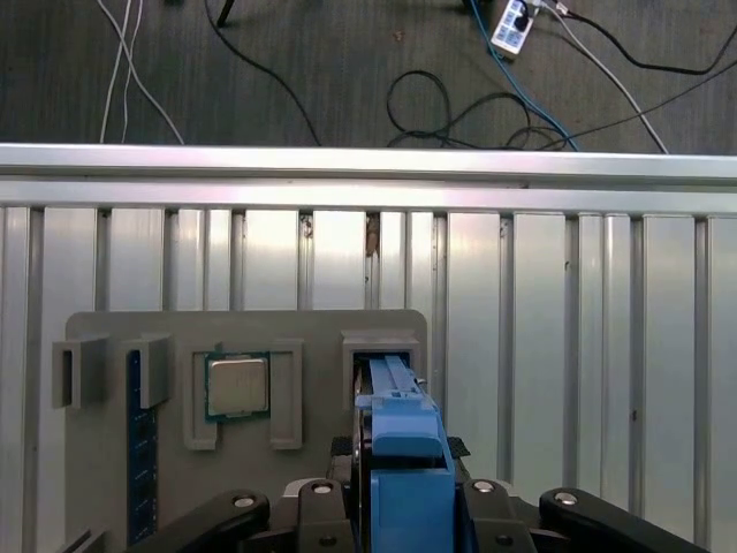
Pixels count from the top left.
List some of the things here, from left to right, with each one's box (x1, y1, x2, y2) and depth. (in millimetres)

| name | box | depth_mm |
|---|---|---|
| gray plastic board | [59, 310, 426, 552] | 258 |
| dark blue RAM stick | [127, 351, 157, 546] | 243 |
| silver CPU chip | [207, 356, 268, 418] | 251 |
| white power strip | [492, 0, 539, 59] | 1109 |
| black cable | [514, 0, 530, 32] | 1105 |

